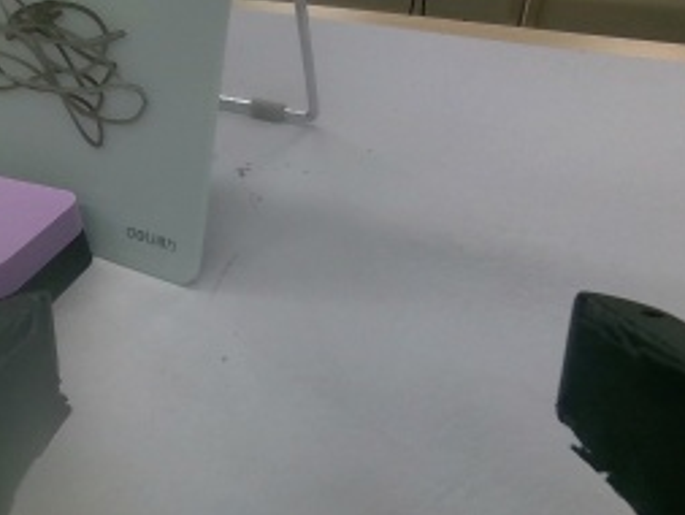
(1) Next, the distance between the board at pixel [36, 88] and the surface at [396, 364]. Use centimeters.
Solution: Around 16.5 centimeters.
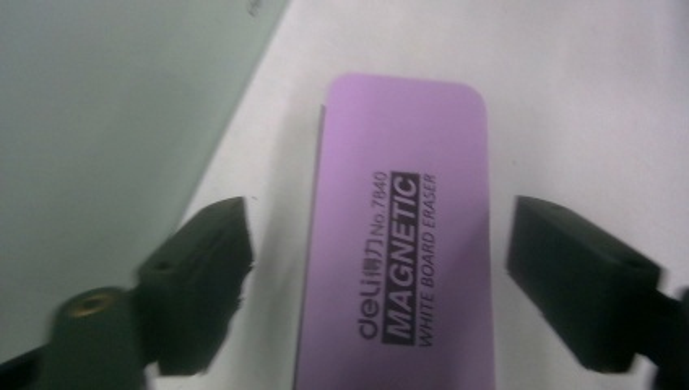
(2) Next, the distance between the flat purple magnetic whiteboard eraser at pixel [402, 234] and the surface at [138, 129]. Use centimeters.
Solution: Around 8.2 centimeters.
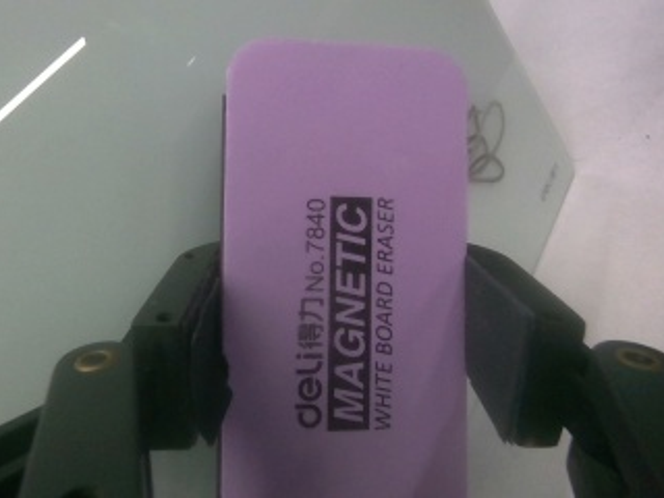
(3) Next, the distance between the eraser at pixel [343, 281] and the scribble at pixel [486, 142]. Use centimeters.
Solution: Around 12.4 centimeters.
